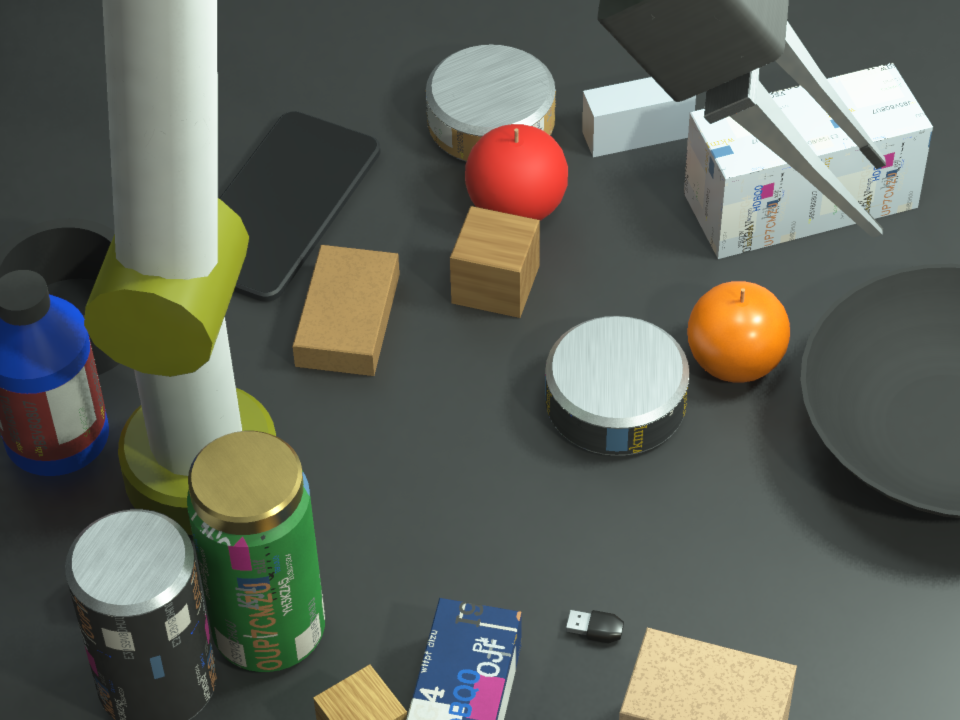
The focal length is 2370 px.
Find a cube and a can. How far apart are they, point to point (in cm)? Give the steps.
Cube: at (495, 261), depth ≈ 143.8 cm
Can: at (487, 96), depth ≈ 154.2 cm
Offset across the image ≈ 11.2 cm
Depth offset = 154.2 - 143.8 = 10.4 cm
Distance = √(offset across the image² + depth offset²) = √(11.2² + 10.4²) = 15.3 cm
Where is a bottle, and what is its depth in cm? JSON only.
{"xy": [47, 380], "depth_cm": 133.0}
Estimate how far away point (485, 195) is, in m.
1.482
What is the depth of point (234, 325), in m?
1.468
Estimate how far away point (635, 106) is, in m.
1.530
